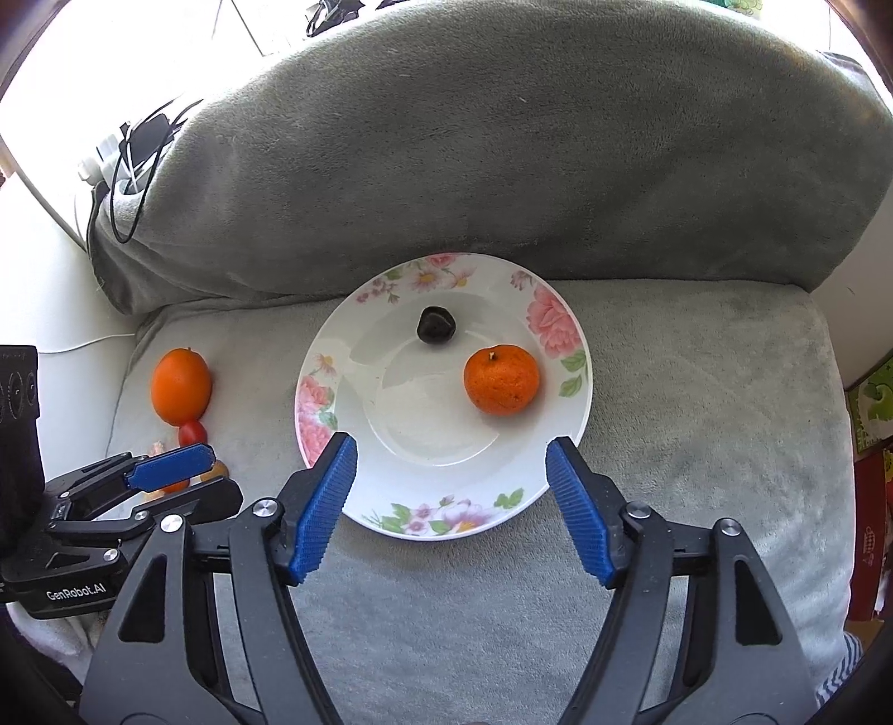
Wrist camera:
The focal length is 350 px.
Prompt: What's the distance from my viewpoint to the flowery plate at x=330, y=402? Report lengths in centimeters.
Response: It's roughly 21.2 centimeters from the lens.

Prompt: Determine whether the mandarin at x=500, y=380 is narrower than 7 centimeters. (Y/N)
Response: Y.

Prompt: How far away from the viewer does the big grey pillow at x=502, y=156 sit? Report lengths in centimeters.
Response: 15.3 centimeters.

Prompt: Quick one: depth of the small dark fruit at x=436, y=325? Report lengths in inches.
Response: That's 8.5 inches.

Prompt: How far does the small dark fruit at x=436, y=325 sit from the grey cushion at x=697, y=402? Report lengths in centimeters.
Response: 17.1 centimeters or so.

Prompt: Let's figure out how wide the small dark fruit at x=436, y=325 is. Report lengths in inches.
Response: I'd say 1.0 inches.

